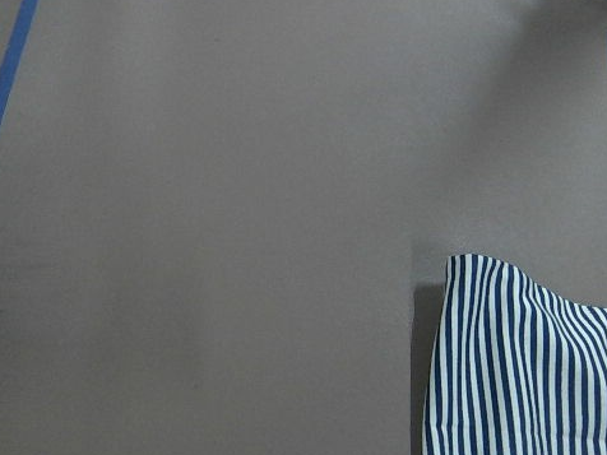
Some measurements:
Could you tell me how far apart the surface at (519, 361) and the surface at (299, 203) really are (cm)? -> 14.8 cm
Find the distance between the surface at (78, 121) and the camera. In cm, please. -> 34.3 cm
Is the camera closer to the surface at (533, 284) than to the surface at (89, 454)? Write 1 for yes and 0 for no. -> 0
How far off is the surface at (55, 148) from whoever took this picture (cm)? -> 33.4 cm
